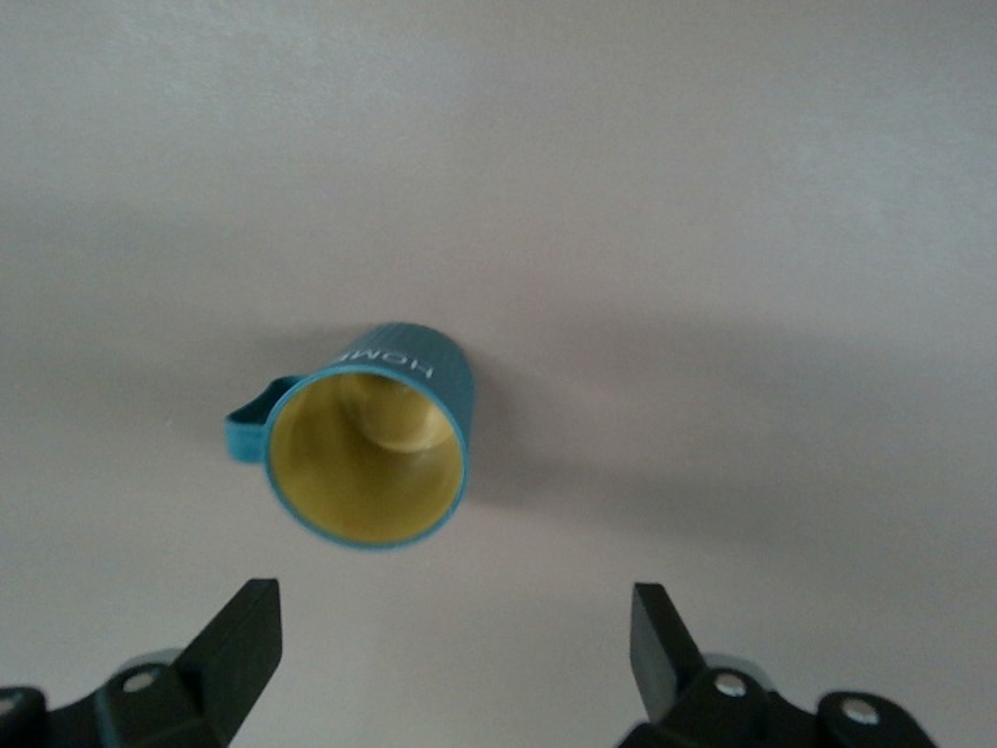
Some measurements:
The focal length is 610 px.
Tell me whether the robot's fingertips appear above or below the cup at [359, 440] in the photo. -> Below.
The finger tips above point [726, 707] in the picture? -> Yes.
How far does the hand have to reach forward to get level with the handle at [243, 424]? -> About 10.0 cm.
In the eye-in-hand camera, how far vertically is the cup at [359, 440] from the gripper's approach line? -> Up: 0.5 cm.
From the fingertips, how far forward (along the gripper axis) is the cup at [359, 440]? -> About 17.1 cm.
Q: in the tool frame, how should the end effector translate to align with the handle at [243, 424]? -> Left: 10.0 cm, up: 2.8 cm.
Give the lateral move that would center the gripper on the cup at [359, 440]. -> Left: 6.7 cm.
